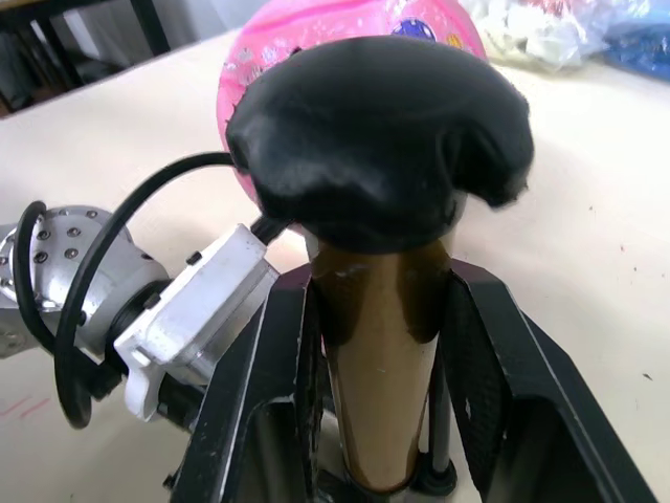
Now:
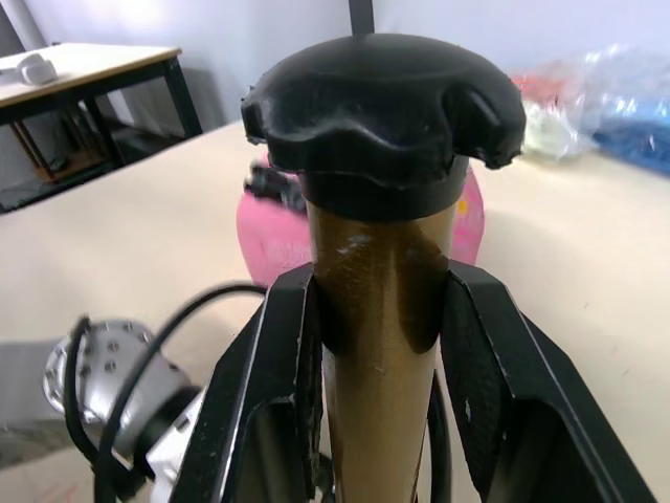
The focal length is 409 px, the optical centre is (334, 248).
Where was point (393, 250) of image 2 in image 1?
moved
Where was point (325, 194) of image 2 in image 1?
on the gripper
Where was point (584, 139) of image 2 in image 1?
[589, 45]
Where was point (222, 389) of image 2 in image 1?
on the gripper
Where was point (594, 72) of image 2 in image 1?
out of view
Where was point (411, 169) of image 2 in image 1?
on the gripper
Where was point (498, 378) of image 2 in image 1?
on the gripper
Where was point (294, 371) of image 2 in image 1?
on the gripper
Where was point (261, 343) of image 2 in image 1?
on the gripper
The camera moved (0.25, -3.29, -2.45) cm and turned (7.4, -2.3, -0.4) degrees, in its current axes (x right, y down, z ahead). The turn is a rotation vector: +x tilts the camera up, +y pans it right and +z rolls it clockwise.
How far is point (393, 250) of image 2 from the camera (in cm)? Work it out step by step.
Match in image 1: it moved, so can't triangulate
Depth ≈ 7.2 cm
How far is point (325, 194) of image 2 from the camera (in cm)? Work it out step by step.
Match in image 1: it moves with the camera, so can't triangulate
Depth ≈ 6.9 cm
